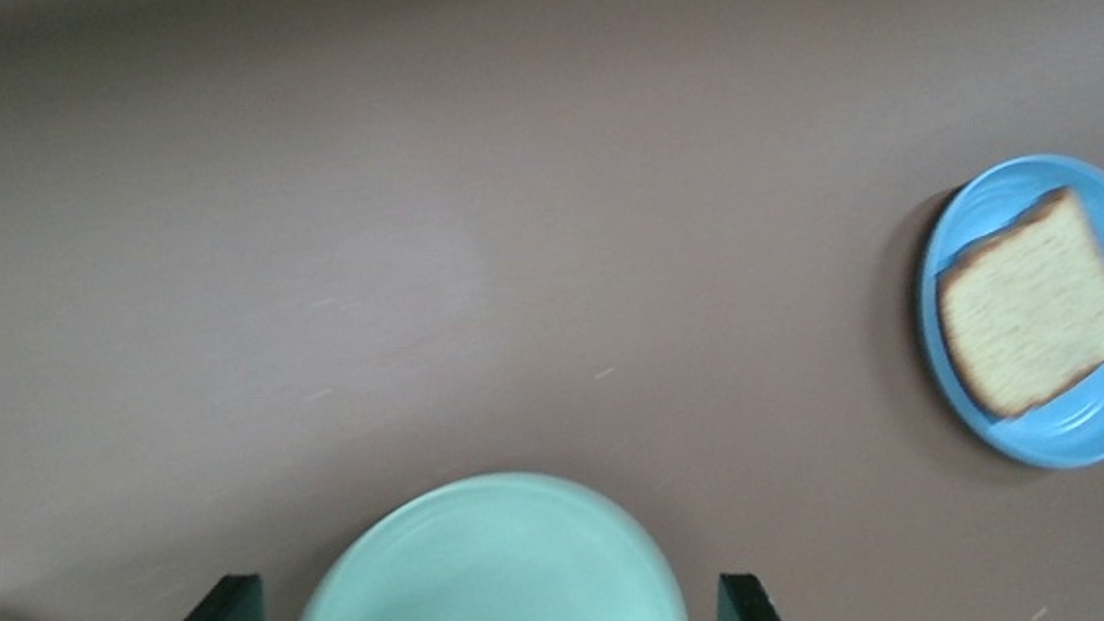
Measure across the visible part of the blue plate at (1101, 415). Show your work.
Real span ≈ 20.0 cm
Edge pixels: (1044, 155), (1044, 465)
Span in pixels = 465 − 155 = 310 px
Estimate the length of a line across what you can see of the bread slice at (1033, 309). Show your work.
Real span ≈ 11.1 cm
Edge pixels: (986, 238), (1080, 380)
Span in pixels = √((1080 − 986)² + (380 − 238)²) = 170 px
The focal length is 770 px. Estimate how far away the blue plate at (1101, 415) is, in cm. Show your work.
Depth = focal length × real span / span in pixels = 770 × 20.0 / 310 = 49.7 cm
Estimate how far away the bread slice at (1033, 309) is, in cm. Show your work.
Depth = focal length × real span / span in pixels = 770 × 11.1 / 170 = 50.3 cm
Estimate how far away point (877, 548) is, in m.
0.465
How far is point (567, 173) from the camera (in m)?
0.445
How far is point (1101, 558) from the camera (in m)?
0.503
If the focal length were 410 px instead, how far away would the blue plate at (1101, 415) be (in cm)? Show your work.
Depth = focal length × real span / span in pixels = 410 × 20.0 / 310 = 26.5 cm
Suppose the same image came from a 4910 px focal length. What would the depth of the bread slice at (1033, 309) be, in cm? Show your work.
Depth = focal length × real span / span in pixels = 4910 × 11.1 / 170 = 320.6 cm
